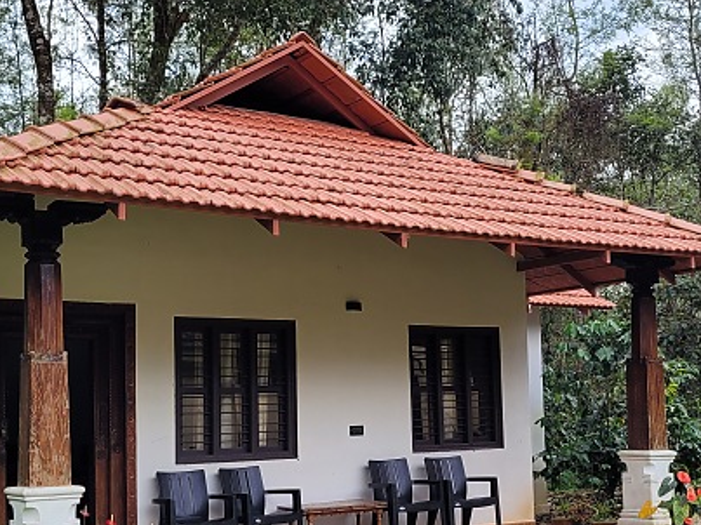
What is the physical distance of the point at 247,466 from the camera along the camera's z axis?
787 cm

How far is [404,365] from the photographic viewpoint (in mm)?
9024

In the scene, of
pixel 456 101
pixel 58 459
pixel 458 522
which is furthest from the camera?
pixel 456 101

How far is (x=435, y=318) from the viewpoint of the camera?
9284 mm

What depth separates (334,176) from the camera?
295 inches

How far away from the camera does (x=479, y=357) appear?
9.63 metres

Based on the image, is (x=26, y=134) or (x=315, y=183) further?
(x=315, y=183)

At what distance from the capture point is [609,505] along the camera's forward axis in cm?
1045

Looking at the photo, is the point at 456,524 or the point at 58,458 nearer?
the point at 58,458

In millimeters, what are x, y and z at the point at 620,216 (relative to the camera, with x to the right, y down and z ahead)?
(2531, -424, 8774)

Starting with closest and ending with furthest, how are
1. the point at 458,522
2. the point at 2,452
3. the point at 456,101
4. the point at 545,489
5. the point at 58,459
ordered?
the point at 58,459 → the point at 2,452 → the point at 458,522 → the point at 545,489 → the point at 456,101

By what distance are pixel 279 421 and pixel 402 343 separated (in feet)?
5.04

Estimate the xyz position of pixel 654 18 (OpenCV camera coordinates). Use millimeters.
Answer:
(7544, -6024, 23515)

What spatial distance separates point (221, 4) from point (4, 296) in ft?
27.6

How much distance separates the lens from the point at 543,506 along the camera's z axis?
1108cm

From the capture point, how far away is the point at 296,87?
9.40 meters

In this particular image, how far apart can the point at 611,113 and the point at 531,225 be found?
1135 centimetres

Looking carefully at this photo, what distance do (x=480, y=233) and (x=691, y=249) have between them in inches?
88.3

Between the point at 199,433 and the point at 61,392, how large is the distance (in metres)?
2.40

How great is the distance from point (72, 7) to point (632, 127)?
11509mm

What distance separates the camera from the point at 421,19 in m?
16.1

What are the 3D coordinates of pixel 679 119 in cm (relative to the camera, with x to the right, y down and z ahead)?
(705, -305, 2020)

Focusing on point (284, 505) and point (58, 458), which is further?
point (284, 505)
